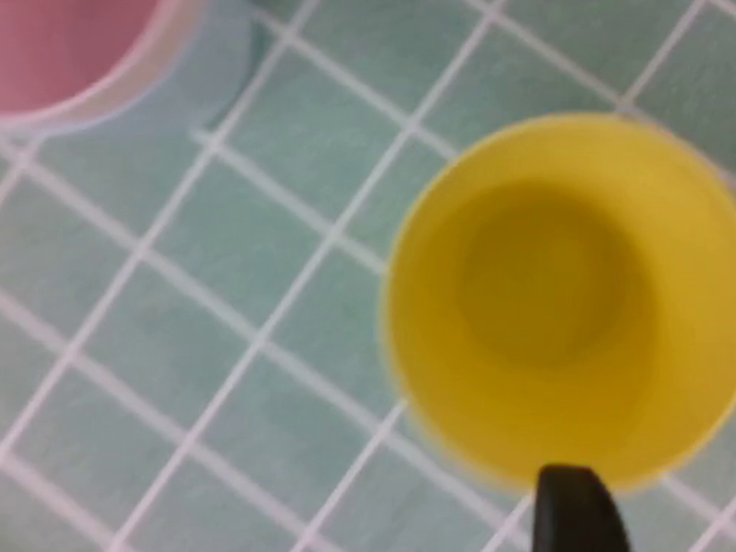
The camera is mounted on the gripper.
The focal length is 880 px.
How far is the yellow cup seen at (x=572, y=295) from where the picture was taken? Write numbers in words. Two hundred seventy-seven millimetres.
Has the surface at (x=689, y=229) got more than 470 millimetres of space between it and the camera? No.
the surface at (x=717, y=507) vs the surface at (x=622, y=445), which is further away The surface at (x=717, y=507).
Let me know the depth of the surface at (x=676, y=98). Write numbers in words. Two hundred eighty millimetres.
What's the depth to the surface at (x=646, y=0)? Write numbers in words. Two hundred eighty millimetres.
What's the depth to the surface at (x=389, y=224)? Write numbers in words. Two hundred eighty-four millimetres.
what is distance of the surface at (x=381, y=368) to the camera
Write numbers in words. Two hundred eighty-five millimetres.
